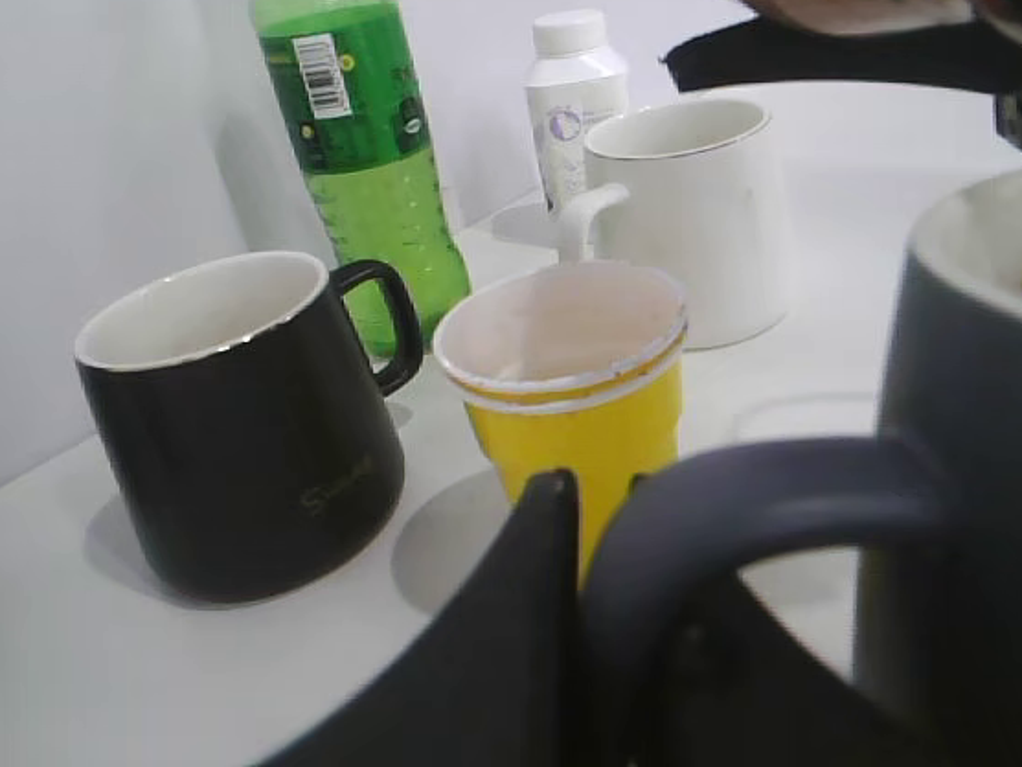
Please say whether the black mug near (239, 416) is too wide for gripper fingers that open to 300 millimeters. Yes or no? No.
From the camera's view, to reach the green bottle, which way must the small white jar travel horizontally? Left.
Answer farther or closer: relative to the camera, which way must the green bottle move to reach the yellow cup? Closer.
I need the black mug near (239, 416) at the small white jar. Do I move it left or right in the picture? Right.
Toward the green bottle: must the yellow cup shift left or right in the frame? Left.
Does moving the black mug near (239, 416) to where the small white jar is mean moving it farther from the camera or closer to the camera? Farther.
Left or right: in which direction does the white mug near (690, 216) need to move to be horizontally centred, with the camera kept still? Left.
